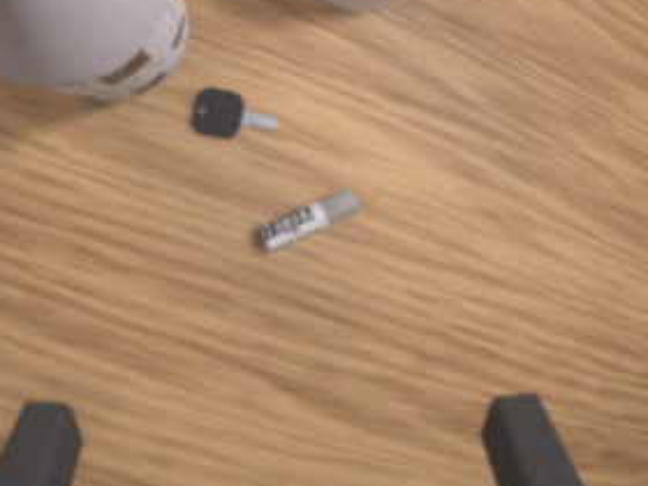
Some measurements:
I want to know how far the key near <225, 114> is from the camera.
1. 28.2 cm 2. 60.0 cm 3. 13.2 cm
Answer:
1. 28.2 cm
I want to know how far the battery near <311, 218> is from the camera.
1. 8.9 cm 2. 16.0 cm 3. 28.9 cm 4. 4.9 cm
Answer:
3. 28.9 cm
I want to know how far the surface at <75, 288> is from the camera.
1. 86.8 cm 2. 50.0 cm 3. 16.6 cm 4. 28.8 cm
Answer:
4. 28.8 cm
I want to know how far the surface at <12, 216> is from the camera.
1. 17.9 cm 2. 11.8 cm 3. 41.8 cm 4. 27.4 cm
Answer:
4. 27.4 cm
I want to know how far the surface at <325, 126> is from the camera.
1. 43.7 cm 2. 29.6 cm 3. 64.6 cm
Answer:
2. 29.6 cm
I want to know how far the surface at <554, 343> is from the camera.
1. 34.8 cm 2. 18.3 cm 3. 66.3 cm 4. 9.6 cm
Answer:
1. 34.8 cm
